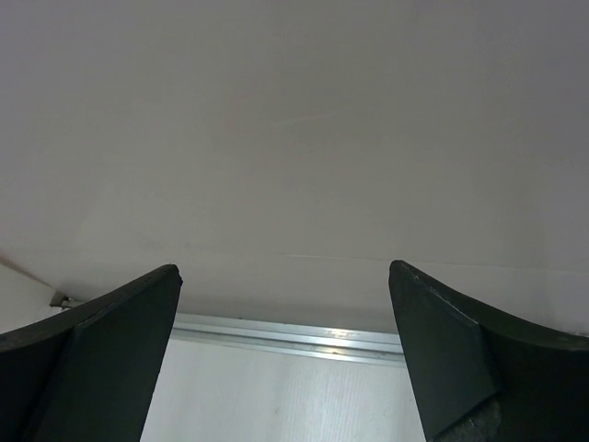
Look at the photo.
Q1. Tell me how far into the scene the spot at x=250, y=241 sits, measured from the camera.
A1. 0.339 m

Q2. Given the spot at x=469, y=63 and the spot at x=76, y=89, return the one closer to the camera.
A2. the spot at x=469, y=63

Q3. Would the spot at x=415, y=178 be farther from the viewpoint than the spot at x=173, y=374? Write 1 for yes and 0 for no.
A3. 0

Q4. Does the spot at x=324, y=116 fall at a range of less than 0.4 m from the camera? Write 1 for yes and 0 for no.
A4. 1

Q5. The spot at x=469, y=63 to the spot at x=415, y=178, how far?
A5. 0.080 m

Q6. Next, the distance between the spot at x=250, y=241 and the spot at x=173, y=374.
A6. 0.253 m

